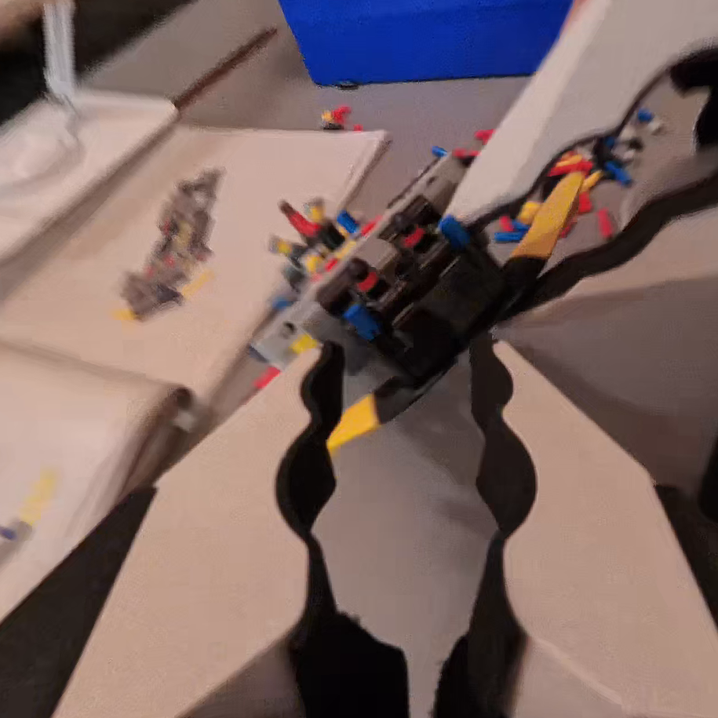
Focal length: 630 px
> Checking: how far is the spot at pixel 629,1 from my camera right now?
roughly 135 mm
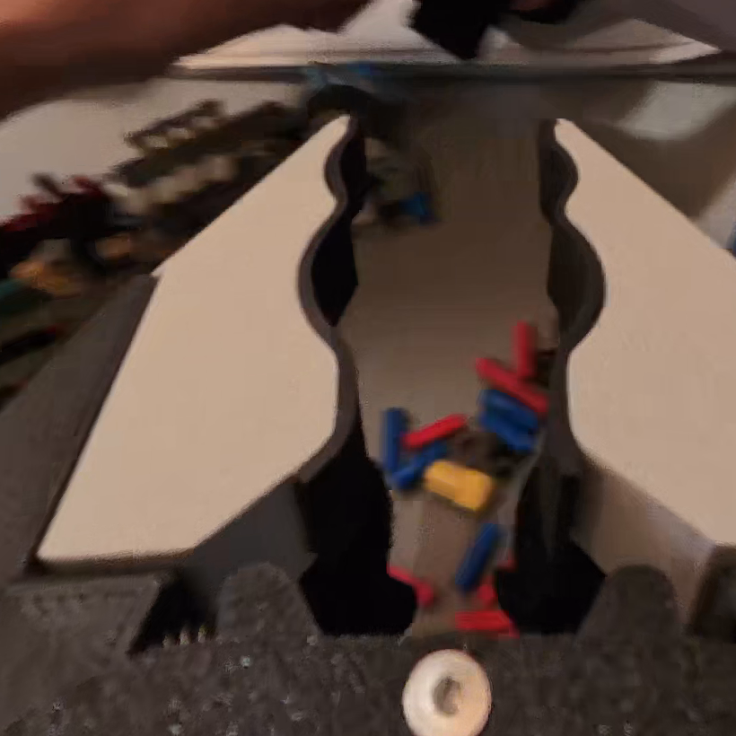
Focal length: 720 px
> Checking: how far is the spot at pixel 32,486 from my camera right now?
roughly 77 mm
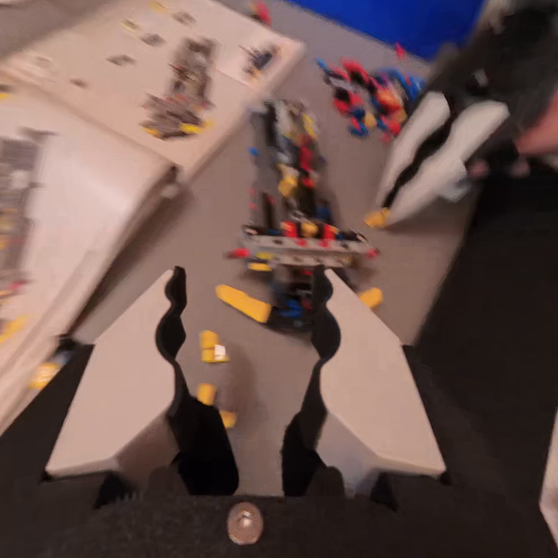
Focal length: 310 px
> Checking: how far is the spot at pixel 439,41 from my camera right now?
roughly 427 mm
